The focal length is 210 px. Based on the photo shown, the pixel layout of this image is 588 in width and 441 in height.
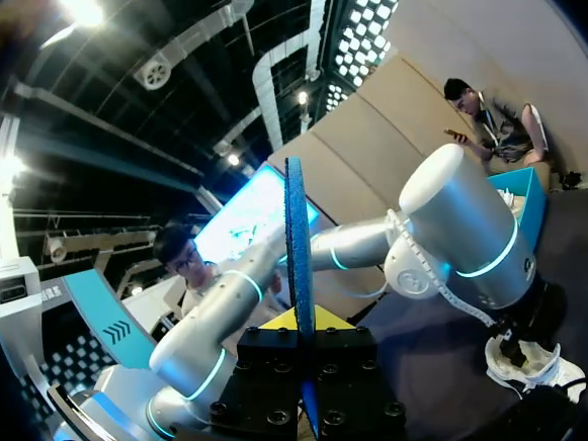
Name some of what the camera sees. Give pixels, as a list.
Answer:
- insole [298,233]

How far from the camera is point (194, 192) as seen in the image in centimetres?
581.9

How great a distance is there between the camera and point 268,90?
15.242ft

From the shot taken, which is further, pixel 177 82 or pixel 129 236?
pixel 129 236

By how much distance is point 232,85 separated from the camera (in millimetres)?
4072

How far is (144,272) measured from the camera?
230.15 inches

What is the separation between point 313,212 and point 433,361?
156.1 centimetres

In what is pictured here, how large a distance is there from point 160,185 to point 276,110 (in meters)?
3.798

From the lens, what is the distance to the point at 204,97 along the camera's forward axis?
12.969 feet

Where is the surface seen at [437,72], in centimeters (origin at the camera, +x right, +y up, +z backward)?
(161.5, 176.1, -159.4)

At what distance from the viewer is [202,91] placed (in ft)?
12.296

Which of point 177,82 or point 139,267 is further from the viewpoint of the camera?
point 139,267

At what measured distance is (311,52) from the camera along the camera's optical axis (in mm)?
4103

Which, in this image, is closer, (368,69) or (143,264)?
(368,69)

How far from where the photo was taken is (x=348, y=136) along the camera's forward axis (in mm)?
2203

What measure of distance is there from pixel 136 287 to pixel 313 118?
8.154 meters

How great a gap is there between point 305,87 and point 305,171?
4719mm

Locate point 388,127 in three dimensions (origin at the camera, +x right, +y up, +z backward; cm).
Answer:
(110.1, 112.0, -219.6)
